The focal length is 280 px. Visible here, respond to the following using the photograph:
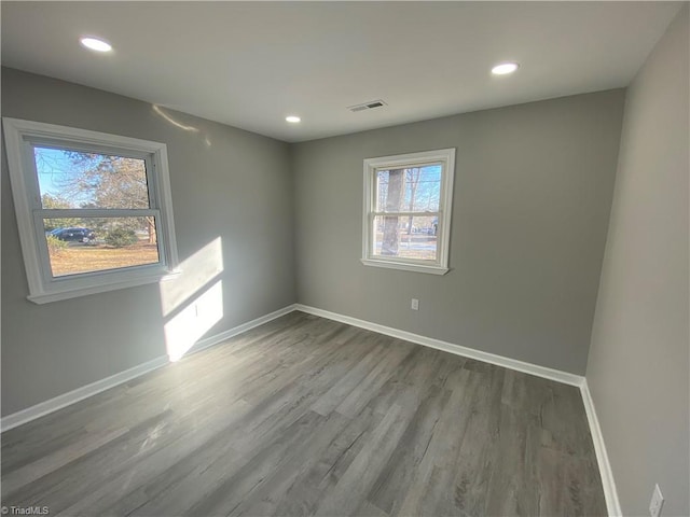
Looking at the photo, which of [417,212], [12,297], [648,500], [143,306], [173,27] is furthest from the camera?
[417,212]

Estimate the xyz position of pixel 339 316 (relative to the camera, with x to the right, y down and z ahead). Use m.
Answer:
(-0.08, 0.80, 3.91)

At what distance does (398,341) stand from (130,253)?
9.32 feet

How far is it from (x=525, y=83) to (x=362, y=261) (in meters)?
2.26

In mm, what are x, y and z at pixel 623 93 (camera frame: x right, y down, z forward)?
(2028, -1204, 2051)

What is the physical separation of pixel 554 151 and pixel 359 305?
2545 millimetres

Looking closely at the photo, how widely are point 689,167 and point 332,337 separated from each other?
304 centimetres

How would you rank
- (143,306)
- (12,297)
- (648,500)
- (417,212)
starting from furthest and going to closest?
1. (417,212)
2. (143,306)
3. (12,297)
4. (648,500)

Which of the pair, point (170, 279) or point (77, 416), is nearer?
point (77, 416)

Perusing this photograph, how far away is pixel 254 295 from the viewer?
3.67 m

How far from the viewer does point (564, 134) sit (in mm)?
2273

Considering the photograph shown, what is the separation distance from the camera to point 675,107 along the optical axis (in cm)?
128

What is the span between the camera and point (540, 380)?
8.26 feet

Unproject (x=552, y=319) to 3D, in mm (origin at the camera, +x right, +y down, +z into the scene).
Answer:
(1827, 536, 2480)

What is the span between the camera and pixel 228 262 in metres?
3.29

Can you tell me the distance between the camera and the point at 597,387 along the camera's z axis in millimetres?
2016

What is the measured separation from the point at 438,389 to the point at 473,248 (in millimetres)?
1358

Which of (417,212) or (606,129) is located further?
(417,212)

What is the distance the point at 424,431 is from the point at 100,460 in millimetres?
2041

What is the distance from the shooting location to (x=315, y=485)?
1560 millimetres

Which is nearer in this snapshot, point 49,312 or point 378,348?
point 49,312

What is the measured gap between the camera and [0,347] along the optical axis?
6.13 ft

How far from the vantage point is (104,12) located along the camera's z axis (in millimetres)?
1310
